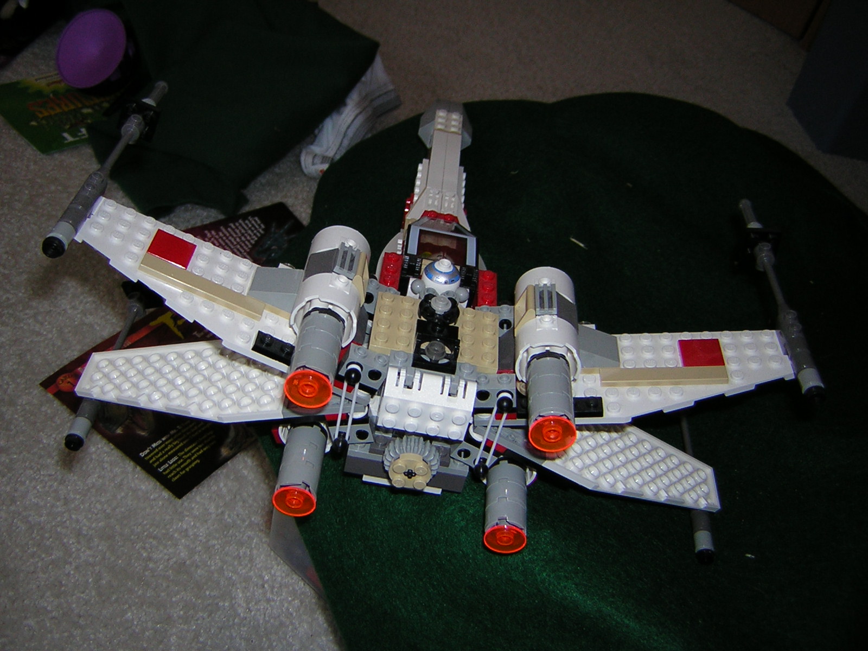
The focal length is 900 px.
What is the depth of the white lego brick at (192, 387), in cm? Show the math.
Opposite edges: (88, 360), (282, 395)
True span ≈ 8.2 cm
Span in pixels = sqrt((282 - 88)^2 + (395 - 360)^2) = 197 px
Depth = focal length * true span / span in pixels = 900 * 8.2 / 197 = 37.5 cm
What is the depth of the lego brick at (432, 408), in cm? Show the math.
Opposite edges: (382, 395), (473, 411)
True span ≈ 3.3 cm
Span in pixels = sqrt((473 - 382)^2 + (411 - 395)^2) = 92 px
Depth = focal length * true span / span in pixels = 900 * 3.3 / 92 = 32.3 cm
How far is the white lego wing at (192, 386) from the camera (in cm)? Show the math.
Opposite edges: (88, 360), (283, 394)
True span ≈ 8.2 cm
Span in pixels = sqrt((283 - 88)^2 + (394 - 360)^2) = 198 px
Depth = focal length * true span / span in pixels = 900 * 8.2 / 198 = 37.3 cm
